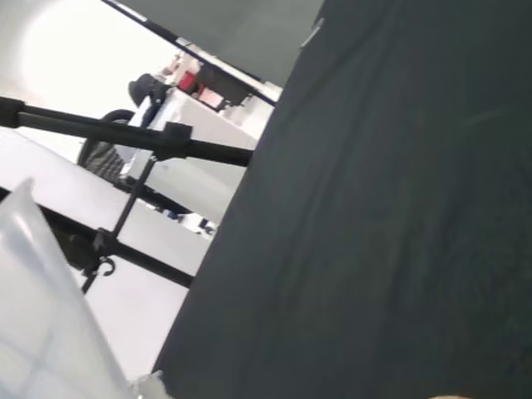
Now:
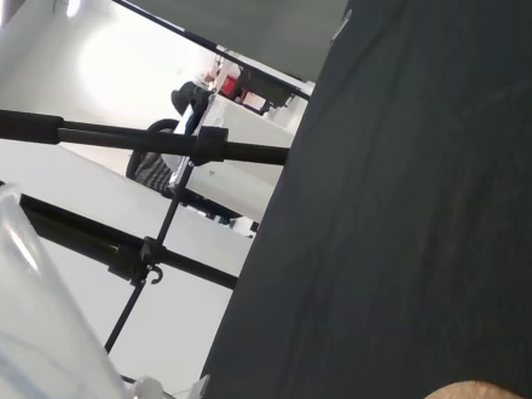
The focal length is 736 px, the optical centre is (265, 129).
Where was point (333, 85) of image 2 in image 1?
[301, 92]
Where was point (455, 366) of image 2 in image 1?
[425, 378]
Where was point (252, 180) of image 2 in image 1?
[204, 176]
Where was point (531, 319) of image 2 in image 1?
[504, 338]
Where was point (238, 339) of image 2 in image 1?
[194, 336]
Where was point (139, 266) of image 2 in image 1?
[92, 257]
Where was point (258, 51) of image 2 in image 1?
[224, 48]
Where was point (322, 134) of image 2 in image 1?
[289, 139]
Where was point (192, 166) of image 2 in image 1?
[155, 161]
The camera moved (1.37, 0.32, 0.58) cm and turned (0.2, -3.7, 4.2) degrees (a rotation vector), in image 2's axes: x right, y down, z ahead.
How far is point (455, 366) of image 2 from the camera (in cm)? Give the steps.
Same point in image 1: (425, 378)
Lens distortion: small
Without the rotation = (425, 378) rotated by (-0.2, 3.7, -4.2) degrees = (494, 371)
Disparity in x = 494 - 455 = 39 px
Pixels from centre = 494 - 265 = 229 px
Depth = (focal length · move right - pixels from centre · move ahead) / disparity = (736 · 1.37 - 229 · 0.58) / 39 = (1008.32 - 132.82) / 39 = 875.5 / 39 = 22.4 cm
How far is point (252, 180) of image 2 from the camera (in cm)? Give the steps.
Same point in image 1: (204, 176)
Lens distortion: small
Without the rotation = (204, 176) rotated by (-0.2, 3.7, -4.2) degrees = (255, 181)
Disparity in x = 255 - 252 = 3 px, too small to triangulate
Estimated depth ≈ 292.2 cm
